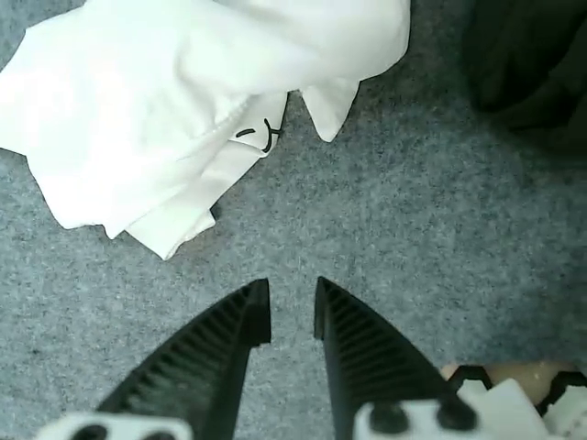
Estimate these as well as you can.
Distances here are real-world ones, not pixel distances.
The direct distance between the spot at pixel (72, 167) and the spot at pixel (578, 15) works out to 0.250m.
Looking at the spot at pixel (260, 265) and the spot at pixel (494, 58), what sits nearer the lens is the spot at pixel (494, 58).
Of the spot at pixel (566, 146) and the spot at pixel (454, 104), the shallower in depth is the spot at pixel (566, 146).
The direct distance between the spot at pixel (494, 58) and the spot at pixel (454, 104) works out to 0.031m.
In camera coordinates, the spot at pixel (578, 15) has a depth of 0.165m.
As the crow flies, the spot at pixel (260, 265) to the spot at pixel (295, 79) is 0.113m.
In this image, the depth of the spot at pixel (72, 167) is roughly 0.229m.
